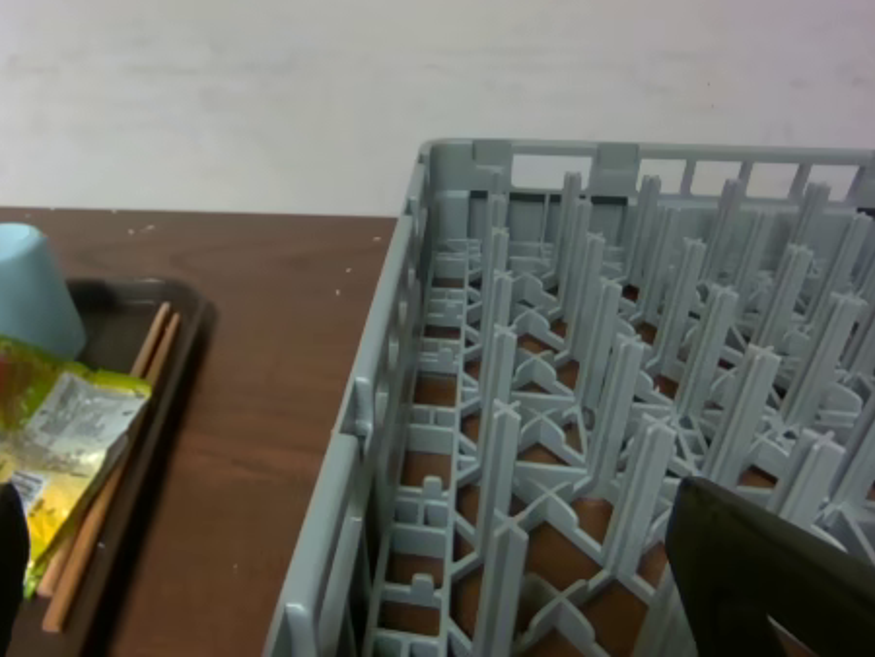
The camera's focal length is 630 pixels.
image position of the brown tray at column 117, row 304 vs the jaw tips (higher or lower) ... higher
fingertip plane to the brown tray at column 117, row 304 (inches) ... 14
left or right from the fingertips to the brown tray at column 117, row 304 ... left
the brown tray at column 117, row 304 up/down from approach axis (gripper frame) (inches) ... down by 5
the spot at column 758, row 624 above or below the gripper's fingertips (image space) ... below
